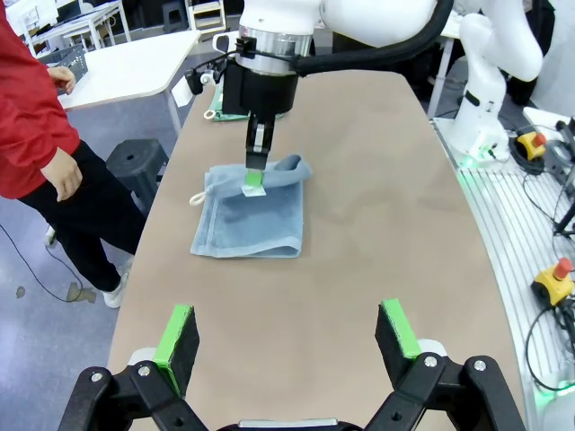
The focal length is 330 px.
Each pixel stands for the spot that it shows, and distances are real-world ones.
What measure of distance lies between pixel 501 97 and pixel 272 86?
0.71m

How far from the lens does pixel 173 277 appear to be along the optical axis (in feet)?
1.57

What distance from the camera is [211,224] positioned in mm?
543

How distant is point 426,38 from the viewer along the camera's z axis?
0.28m

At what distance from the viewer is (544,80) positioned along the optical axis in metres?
2.27

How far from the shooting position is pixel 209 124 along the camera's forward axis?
2.407 ft

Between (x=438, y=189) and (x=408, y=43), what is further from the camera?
(x=438, y=189)

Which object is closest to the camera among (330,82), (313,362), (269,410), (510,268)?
(269,410)

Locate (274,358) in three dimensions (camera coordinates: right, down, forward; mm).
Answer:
(-16, 179, 399)

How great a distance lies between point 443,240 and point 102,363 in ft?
4.69

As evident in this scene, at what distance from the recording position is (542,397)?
1.389ft

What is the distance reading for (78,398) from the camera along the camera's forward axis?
0.229ft

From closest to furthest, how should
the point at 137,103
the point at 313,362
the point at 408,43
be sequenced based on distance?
the point at 408,43
the point at 313,362
the point at 137,103

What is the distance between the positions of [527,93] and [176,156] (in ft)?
11.18

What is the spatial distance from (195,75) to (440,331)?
0.48 meters

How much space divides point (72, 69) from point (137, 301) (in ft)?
3.62

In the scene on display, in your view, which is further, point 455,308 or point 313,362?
point 455,308

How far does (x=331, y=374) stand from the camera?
383 millimetres

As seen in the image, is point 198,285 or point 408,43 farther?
point 198,285

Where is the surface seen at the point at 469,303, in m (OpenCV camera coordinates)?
(0.280, 0.125, 0.435)

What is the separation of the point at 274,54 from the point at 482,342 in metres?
0.47

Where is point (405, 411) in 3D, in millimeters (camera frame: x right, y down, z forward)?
(32, 52, 74)

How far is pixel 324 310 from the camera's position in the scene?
0.44 meters
